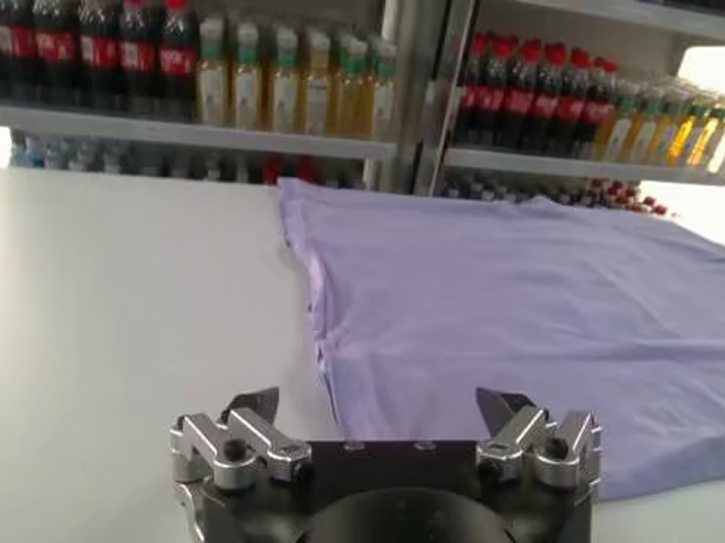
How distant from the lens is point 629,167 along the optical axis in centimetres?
125.9

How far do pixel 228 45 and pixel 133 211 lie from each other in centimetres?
66.5

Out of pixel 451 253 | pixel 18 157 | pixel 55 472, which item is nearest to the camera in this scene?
pixel 55 472

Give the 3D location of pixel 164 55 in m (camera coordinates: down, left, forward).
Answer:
(-0.418, 0.383, 0.936)

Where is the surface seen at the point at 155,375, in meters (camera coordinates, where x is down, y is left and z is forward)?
(0.060, 0.120, 0.278)

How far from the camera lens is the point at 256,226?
46.6 cm

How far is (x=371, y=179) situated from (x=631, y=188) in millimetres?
820

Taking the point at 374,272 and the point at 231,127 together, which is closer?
the point at 374,272

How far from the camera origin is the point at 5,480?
208 mm

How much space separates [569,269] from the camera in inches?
19.33

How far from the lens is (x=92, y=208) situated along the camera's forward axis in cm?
44.2

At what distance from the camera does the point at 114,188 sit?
1.596 feet

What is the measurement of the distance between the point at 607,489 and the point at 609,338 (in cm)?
15.6

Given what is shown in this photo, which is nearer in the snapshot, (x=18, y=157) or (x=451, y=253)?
(x=451, y=253)

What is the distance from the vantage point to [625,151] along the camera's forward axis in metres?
1.269

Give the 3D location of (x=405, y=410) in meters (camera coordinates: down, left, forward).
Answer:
(0.081, -0.025, 0.283)

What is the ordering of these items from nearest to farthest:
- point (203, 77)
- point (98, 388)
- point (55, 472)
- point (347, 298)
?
point (55, 472) < point (98, 388) < point (347, 298) < point (203, 77)

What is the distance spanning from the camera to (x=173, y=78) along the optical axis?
3.147ft

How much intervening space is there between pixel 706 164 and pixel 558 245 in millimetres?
1095

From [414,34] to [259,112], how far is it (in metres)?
0.367

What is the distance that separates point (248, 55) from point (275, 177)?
0.269 metres

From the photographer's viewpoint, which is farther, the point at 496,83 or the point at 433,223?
the point at 496,83

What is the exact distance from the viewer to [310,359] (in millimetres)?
313
